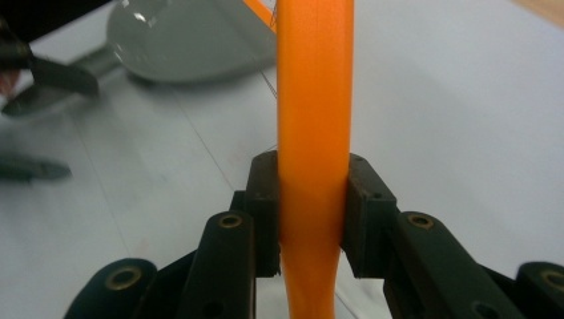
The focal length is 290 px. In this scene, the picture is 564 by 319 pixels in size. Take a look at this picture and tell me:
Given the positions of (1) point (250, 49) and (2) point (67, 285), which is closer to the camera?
(2) point (67, 285)

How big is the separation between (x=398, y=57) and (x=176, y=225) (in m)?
0.231

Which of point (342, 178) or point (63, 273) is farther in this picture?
point (63, 273)

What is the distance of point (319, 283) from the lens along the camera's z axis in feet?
0.314

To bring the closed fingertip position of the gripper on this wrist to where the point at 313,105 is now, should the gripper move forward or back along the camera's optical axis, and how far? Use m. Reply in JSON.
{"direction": "back", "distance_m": 0.030}

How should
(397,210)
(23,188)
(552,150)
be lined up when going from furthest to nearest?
(23,188), (552,150), (397,210)

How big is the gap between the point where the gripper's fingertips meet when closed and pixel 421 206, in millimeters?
126

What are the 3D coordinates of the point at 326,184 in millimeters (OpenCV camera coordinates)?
(14, 8, 87)

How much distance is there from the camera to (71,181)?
25.1 centimetres

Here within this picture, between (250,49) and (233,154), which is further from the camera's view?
(250,49)

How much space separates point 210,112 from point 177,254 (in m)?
0.122

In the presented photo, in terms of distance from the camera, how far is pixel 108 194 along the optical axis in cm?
24.1

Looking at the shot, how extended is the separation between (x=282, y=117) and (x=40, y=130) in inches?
11.93

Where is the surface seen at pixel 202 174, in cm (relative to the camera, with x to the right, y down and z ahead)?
(-6.4, 1.3, 23.6)

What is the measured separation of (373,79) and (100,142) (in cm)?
25.0

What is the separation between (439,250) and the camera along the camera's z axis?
2.38 inches

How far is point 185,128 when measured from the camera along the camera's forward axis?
0.838 ft

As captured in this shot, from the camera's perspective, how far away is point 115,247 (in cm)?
22.2

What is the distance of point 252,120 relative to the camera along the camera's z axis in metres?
0.249

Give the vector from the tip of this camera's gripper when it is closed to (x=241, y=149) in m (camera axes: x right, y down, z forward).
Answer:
(-0.042, -0.014, 0.127)

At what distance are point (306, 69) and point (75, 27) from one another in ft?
1.199

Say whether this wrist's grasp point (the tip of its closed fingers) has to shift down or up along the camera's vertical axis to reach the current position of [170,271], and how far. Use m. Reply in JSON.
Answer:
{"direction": "down", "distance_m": 0.019}

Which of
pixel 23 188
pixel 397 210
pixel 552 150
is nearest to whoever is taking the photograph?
pixel 397 210

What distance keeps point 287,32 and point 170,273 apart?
6.8cm

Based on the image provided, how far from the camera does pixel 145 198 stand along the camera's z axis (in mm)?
235

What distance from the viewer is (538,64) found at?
22.8cm

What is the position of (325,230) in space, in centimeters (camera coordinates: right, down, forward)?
(1.4, 2.2, 9.0)
